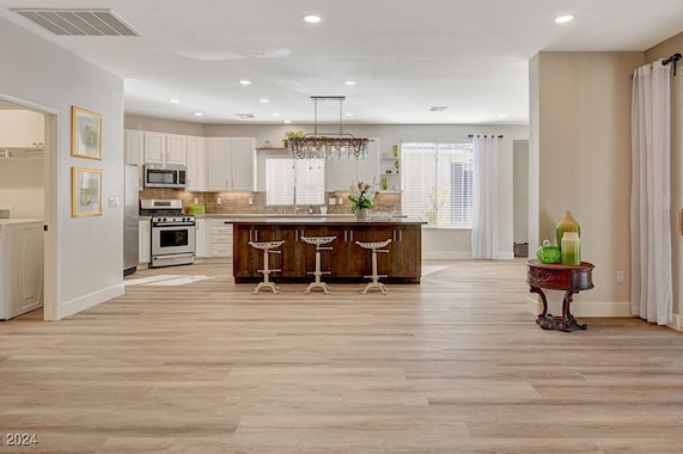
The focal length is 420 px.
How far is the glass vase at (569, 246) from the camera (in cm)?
405.5
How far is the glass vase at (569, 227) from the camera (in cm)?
416.4
